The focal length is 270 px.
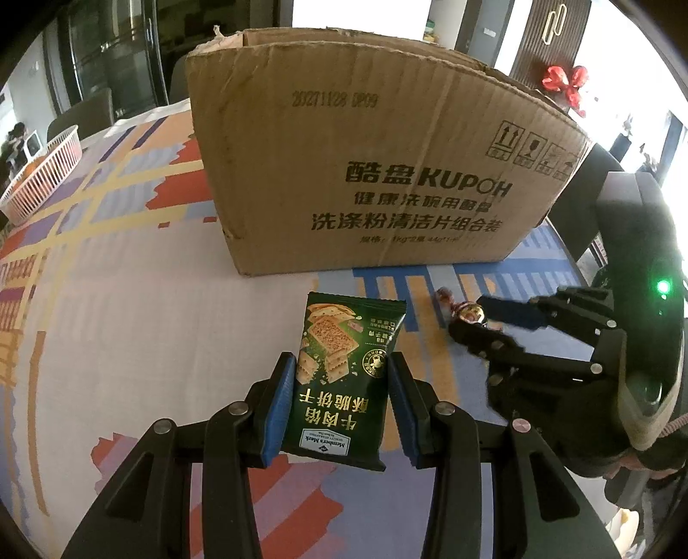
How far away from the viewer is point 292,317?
0.167 meters

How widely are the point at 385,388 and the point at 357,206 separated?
0.293 ft

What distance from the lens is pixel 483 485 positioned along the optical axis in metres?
0.121

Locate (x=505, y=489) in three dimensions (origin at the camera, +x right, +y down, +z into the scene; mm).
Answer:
(46, 56, 47)

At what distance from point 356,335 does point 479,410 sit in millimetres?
109

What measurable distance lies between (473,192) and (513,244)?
89 mm

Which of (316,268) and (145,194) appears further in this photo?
(145,194)

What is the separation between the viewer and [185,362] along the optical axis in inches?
5.62

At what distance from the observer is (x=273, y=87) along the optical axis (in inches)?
2.79

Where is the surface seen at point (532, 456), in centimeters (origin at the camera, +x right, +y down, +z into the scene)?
(5.5, 4.8, 5.0)

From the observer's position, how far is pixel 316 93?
2.98 inches

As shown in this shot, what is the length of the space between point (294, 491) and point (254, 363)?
0.081 metres

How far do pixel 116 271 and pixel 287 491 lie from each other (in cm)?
21.6

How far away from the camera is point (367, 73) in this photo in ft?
0.229

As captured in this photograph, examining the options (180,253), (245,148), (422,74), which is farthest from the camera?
(180,253)

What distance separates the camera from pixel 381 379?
10.7cm

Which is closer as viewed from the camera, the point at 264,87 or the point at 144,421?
the point at 264,87

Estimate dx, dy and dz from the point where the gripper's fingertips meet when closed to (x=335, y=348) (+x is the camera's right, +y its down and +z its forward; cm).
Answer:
(-0.2, -1.1, -2.0)

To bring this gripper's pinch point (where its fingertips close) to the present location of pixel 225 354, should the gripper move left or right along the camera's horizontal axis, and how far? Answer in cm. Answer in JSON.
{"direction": "left", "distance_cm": 7.1}

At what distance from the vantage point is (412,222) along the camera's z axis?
147 mm

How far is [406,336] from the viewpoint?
16.8 cm

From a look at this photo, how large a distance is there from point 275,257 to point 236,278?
0.039 m

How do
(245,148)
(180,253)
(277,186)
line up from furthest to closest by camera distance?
(180,253) → (277,186) → (245,148)

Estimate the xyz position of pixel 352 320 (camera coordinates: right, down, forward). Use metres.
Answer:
(0.005, 0.013, 0.116)

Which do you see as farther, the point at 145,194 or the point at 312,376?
the point at 145,194

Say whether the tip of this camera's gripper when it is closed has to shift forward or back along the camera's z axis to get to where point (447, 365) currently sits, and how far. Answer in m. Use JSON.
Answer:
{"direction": "forward", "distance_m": 0.029}

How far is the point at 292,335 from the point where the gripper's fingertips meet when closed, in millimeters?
43
